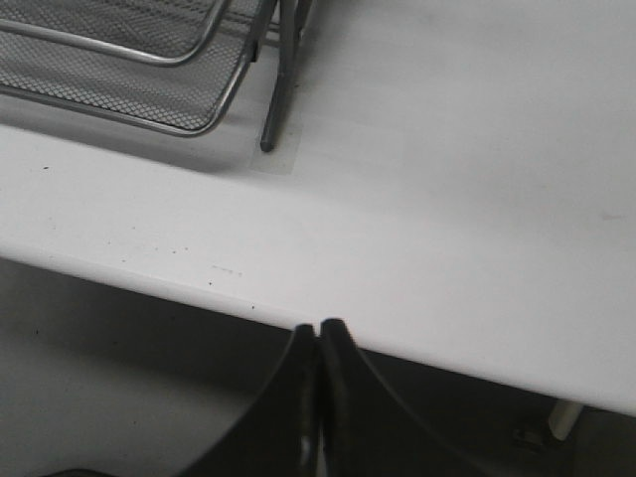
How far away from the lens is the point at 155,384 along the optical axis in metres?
1.036

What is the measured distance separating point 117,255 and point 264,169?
0.371ft

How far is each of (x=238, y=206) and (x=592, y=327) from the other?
9.55 inches

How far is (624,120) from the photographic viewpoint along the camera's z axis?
0.366 m

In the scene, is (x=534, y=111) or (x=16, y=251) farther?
(x=534, y=111)

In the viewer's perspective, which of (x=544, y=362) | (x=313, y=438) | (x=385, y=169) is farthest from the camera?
(x=385, y=169)

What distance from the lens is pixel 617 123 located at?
36.5 cm

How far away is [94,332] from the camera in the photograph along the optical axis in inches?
42.24

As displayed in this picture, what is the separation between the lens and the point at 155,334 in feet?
3.517

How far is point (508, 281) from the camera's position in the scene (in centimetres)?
32.2

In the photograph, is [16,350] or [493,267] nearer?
[493,267]

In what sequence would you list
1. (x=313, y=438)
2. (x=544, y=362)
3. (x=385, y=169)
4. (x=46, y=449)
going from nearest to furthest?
(x=313, y=438) < (x=544, y=362) < (x=385, y=169) < (x=46, y=449)

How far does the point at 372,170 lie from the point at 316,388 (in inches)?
10.75

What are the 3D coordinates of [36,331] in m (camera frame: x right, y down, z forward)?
(-0.606, 0.227, 1.074)

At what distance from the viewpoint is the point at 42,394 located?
1024 mm

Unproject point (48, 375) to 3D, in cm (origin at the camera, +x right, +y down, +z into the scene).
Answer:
(-56.1, 31.1, 103.9)

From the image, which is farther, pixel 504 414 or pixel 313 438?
pixel 504 414

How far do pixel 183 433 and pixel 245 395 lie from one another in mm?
143

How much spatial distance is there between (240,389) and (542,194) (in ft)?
2.769

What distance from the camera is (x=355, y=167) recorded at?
0.347 metres

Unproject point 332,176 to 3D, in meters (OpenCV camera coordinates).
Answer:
(0.012, -0.036, 0.344)

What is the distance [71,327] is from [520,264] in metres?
1.024

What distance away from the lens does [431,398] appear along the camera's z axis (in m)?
1.019
